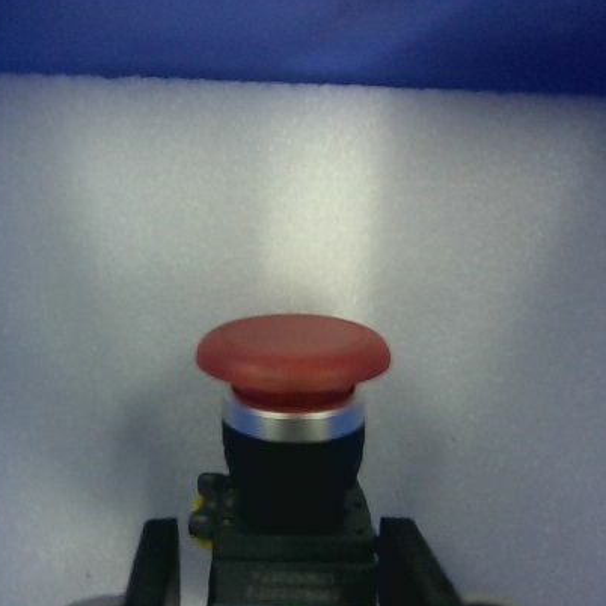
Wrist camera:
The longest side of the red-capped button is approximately 0.040 meters.
